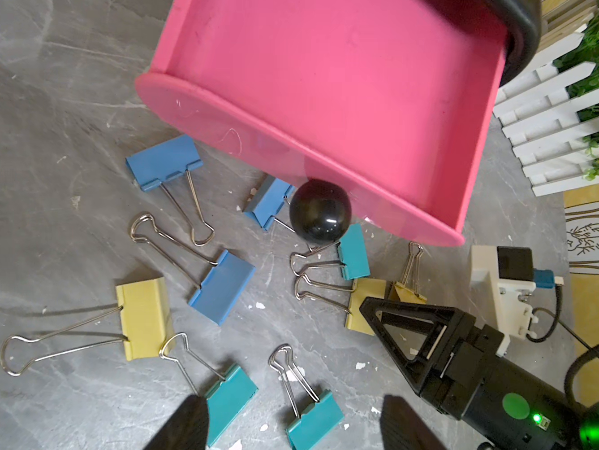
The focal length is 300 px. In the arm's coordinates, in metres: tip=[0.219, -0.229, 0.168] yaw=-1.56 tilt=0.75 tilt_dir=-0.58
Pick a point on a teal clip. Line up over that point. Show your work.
Teal clip: pixel (316, 424)
Going straight down, the gripper lands at: (196, 336)
Error right in the picture ≈ 0.102 m
Error up in the picture ≈ -0.074 m
Picture right, in the arm's axes = (cos(yaw), sin(yaw)) = (cos(-1.56), sin(-1.56)) = (0.011, -1.000)
Picture up, in the arm's axes = (-sin(yaw), cos(yaw)) = (1.000, 0.011)
Move = error right × picture right + error up × picture up = 0.102 × (0.011, -1.000) + (-0.074) × (1.000, 0.011) = (-0.073, -0.103) m
Target = tip + move = (0.219, -0.229) + (-0.073, -0.103) = (0.146, -0.332) m
Distance to move = √((-0.073)² + (-0.103)²) = 0.126 m
Already lined up (within 0.02 m)? 0.126 ≥ 0.02, so no
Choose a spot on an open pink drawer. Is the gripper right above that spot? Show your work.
Open pink drawer: pixel (323, 74)
Going straight down, the gripper lands at: (196, 336)
Error right in the picture ≈ 0.039 m
Error up in the picture ≈ 0.143 m
Picture right, in the arm's axes = (cos(yaw), sin(yaw)) = (cos(-1.56), sin(-1.56)) = (0.011, -1.000)
Picture up, in the arm's axes = (-sin(yaw), cos(yaw)) = (1.000, 0.011)
Move = error right × picture right + error up × picture up = 0.039 × (0.011, -1.000) + 0.143 × (1.000, 0.011) = (0.143, -0.037) m
Target = tip + move = (0.219, -0.229) + (0.143, -0.037) = (0.362, -0.266) m
Distance to move = √(0.143² + (-0.037)²) = 0.148 m
Lined up (within 0.02 m)? 0.148 ≥ 0.02, so no
